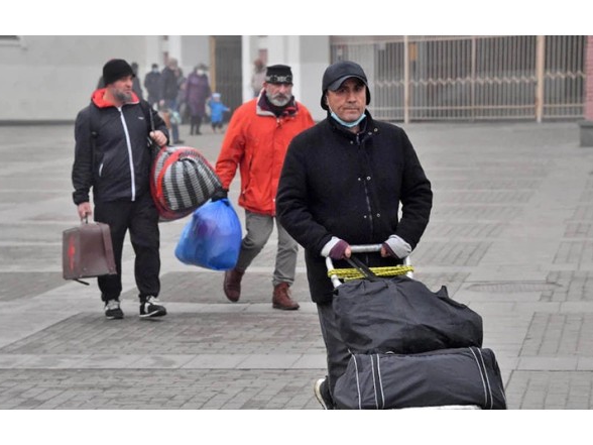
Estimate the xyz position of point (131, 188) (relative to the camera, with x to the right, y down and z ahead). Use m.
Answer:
(-1.17, -0.24, 9.08)

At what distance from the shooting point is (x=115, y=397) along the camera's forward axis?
6977mm

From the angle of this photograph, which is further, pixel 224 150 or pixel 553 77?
pixel 553 77

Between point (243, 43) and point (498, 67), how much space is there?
25.1ft

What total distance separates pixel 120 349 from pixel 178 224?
6787 mm

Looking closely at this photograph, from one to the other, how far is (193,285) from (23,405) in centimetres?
417

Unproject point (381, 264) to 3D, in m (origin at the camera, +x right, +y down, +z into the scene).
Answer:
(0.36, 0.18, 5.39)

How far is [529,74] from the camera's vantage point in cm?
3244

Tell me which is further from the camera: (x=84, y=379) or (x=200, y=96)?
(x=200, y=96)

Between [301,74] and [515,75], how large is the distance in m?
6.07

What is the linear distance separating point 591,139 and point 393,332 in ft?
67.5

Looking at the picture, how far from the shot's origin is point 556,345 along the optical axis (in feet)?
26.3

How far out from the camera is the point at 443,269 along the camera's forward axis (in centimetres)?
1115

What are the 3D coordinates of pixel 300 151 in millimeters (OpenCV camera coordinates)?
(15, -298, 5430)

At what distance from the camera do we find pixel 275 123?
9321 millimetres

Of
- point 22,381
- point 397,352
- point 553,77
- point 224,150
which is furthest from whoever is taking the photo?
point 553,77

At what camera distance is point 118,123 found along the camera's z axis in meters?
9.10

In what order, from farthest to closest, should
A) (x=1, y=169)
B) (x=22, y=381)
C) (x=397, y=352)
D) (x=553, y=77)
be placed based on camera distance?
(x=553, y=77) > (x=1, y=169) > (x=22, y=381) > (x=397, y=352)

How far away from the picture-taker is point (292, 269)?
9.55 metres

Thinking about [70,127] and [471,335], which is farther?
[70,127]

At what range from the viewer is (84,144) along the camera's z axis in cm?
909

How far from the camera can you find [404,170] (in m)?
5.51

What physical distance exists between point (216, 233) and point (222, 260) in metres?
0.21
